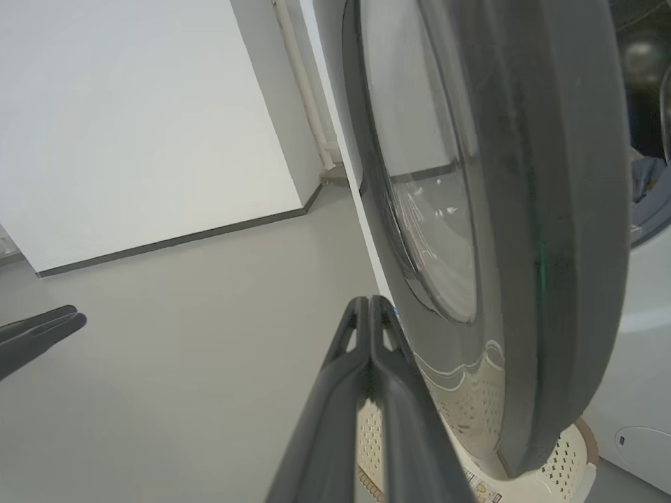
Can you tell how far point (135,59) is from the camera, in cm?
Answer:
129.5 centimeters
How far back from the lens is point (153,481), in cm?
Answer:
60.2 centimeters
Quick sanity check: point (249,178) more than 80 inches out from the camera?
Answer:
no
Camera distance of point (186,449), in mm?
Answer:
640 millimeters
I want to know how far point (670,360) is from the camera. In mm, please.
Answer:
281 millimeters
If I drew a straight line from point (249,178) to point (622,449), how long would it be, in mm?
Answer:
1432 millimeters
